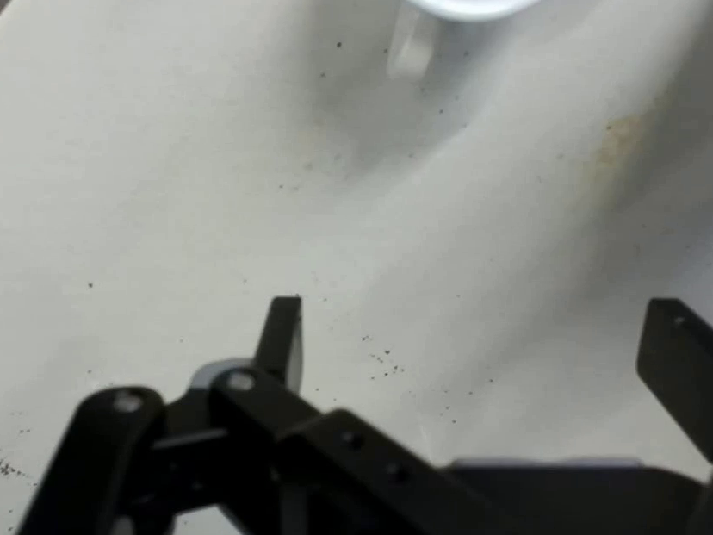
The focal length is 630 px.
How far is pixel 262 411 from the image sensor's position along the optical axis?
10.6 cm

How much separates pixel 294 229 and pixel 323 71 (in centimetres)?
5.8

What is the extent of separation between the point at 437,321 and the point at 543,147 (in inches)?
3.14

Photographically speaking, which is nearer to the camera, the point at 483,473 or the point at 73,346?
the point at 483,473

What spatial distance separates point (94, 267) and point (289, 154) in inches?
3.34

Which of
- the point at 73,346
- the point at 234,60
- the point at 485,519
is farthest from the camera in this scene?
the point at 73,346

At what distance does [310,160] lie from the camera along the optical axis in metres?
0.221

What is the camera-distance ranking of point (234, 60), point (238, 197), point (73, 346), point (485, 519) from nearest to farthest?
point (485, 519) → point (234, 60) → point (238, 197) → point (73, 346)

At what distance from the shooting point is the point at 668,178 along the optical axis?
23.6cm

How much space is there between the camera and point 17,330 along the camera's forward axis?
0.243 meters

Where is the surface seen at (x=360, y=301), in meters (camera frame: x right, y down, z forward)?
(0.001, 0.013, 0.250)

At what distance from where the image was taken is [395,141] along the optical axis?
0.221 m

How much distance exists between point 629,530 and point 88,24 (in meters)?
0.197

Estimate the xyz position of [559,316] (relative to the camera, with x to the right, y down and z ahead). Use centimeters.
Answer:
(8.4, 2.0, 26.2)

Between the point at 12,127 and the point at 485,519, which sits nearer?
the point at 485,519

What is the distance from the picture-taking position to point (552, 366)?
27.4 cm

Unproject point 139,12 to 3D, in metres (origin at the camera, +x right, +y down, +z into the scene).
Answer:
(-0.067, -0.079, 0.195)

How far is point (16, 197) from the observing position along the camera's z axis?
0.219 meters

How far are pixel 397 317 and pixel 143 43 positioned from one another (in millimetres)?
136

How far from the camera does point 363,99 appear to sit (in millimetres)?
213

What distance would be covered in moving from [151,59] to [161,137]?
0.026 meters

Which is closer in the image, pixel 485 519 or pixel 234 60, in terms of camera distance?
pixel 485 519

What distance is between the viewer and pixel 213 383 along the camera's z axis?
0.376ft
